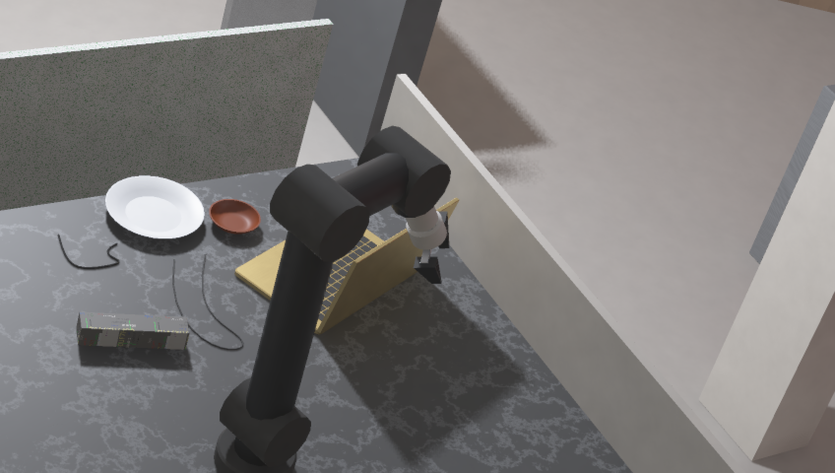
Give me the depth of the box at column 132, row 330. 3.44 m
Pick the farther one: the bowl at column 234, row 216 or the surface at column 398, row 143. The bowl at column 234, row 216
What is the depth value of the plate at column 155, row 207? 3.78 m
How far off is the surface at column 277, row 6 from whoever took this picture? 5.14 m
